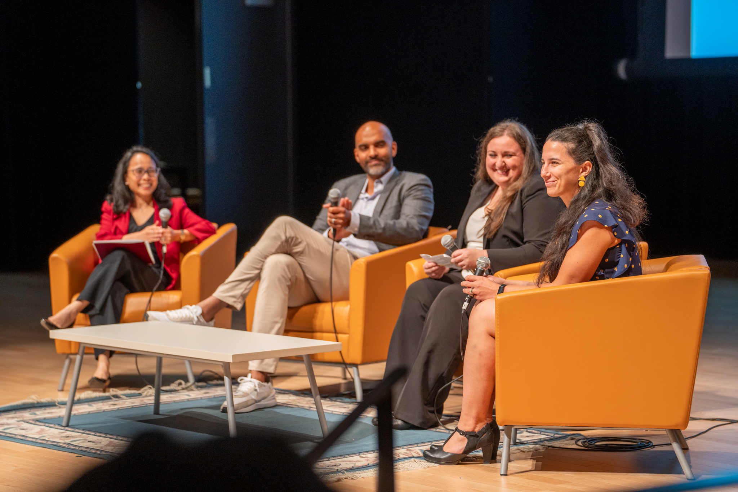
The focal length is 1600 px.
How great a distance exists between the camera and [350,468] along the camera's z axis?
198 inches

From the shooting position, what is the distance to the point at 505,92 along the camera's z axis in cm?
1348

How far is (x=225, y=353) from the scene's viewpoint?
16.7 feet

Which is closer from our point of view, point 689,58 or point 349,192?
point 349,192

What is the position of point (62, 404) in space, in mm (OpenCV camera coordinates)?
(-1325, 685, 6906)

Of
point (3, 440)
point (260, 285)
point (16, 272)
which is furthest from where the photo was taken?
point (16, 272)

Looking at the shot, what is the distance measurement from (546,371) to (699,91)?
1250 centimetres

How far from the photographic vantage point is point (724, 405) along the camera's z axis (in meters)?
6.73

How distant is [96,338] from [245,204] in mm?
9398

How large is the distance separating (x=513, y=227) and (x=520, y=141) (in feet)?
1.28

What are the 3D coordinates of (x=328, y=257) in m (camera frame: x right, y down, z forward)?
(-0.19, 0.06, 7.53)

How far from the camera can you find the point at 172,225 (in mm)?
8484

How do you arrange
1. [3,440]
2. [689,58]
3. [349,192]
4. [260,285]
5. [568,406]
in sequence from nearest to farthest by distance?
[568,406], [3,440], [260,285], [349,192], [689,58]

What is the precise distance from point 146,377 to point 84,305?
776 mm

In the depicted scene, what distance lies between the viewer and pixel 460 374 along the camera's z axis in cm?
645

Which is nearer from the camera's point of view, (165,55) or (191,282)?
(191,282)

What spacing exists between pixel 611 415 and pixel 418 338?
5.25 ft

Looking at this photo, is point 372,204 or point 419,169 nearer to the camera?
point 372,204

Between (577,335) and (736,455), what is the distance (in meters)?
0.88

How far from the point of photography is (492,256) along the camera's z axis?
243 inches

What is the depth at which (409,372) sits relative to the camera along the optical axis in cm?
608

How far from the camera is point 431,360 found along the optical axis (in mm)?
5875

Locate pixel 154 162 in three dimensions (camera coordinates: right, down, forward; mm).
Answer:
(-1174, -458, 8711)
